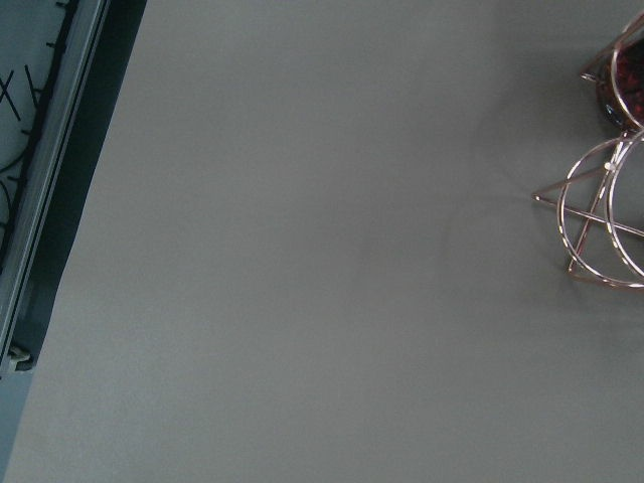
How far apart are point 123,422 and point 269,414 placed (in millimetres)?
118

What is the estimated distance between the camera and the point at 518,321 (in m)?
0.33

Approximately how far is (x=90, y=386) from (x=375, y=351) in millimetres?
228

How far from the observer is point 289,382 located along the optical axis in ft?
1.15

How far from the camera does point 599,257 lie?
32.2 cm

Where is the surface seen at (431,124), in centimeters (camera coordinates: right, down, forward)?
(7.7, -8.6, 33.4)

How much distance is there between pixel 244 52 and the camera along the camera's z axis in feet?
1.15

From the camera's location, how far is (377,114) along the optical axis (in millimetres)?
339

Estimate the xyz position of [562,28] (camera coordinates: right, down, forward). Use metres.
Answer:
(0.166, -0.149, 0.323)

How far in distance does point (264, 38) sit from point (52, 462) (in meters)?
0.37

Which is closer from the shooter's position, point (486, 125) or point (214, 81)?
point (486, 125)

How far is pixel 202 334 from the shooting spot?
358 millimetres

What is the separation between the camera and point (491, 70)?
32.9 cm

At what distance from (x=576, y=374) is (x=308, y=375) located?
0.19 m

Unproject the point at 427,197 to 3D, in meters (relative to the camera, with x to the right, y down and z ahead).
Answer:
(0.075, -0.033, 0.336)

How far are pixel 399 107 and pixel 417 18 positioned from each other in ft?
0.21

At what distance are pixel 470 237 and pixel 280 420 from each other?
0.19m

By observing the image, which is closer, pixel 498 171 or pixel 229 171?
pixel 498 171

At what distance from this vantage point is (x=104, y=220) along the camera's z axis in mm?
369

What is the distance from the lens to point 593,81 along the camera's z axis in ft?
1.05

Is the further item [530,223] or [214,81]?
[214,81]
